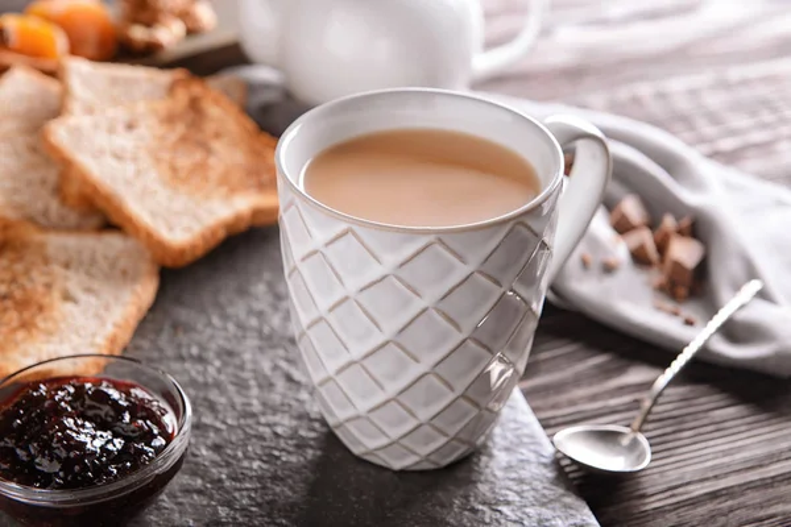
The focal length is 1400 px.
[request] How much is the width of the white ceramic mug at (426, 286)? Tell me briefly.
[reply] Around 83mm across.
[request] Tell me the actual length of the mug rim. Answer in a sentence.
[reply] It's 84mm long.
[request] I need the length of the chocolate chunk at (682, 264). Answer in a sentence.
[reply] It's 23mm long.
